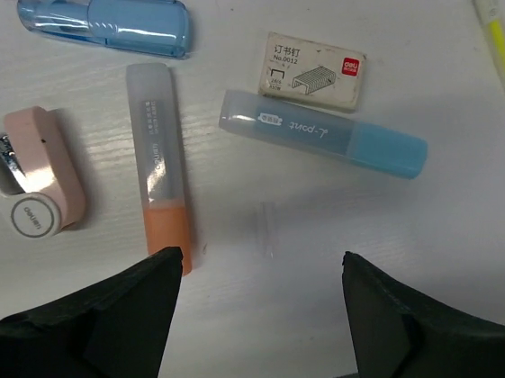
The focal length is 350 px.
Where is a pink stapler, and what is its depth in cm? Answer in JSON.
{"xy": [32, 182], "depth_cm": 17.8}
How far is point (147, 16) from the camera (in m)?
0.18
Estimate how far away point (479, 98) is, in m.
0.21
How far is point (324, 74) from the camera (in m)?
0.18
